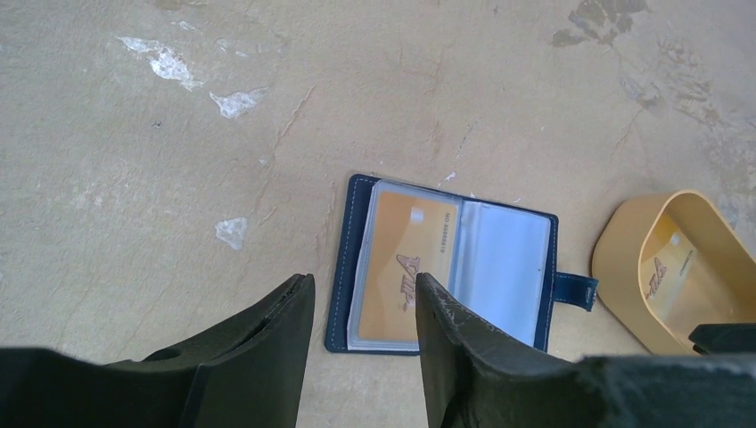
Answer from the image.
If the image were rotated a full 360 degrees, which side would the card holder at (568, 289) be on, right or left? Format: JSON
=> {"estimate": "right"}
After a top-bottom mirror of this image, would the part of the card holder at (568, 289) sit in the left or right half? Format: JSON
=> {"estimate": "right"}
